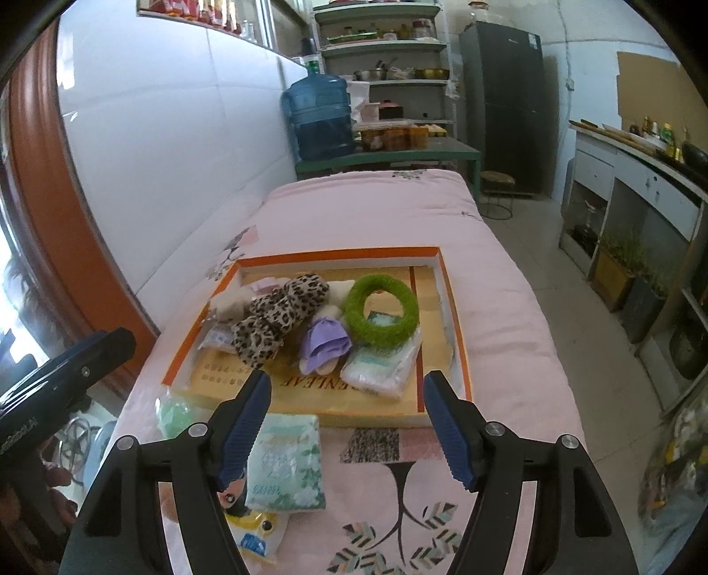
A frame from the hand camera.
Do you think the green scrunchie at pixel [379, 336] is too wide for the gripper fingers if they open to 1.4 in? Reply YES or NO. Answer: YES
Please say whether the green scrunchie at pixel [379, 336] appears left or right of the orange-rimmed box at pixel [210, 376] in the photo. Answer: right
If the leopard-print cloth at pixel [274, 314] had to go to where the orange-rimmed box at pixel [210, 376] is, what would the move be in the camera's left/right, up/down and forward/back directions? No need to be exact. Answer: left by 3 in, then down by 3 in, then forward by 1 in
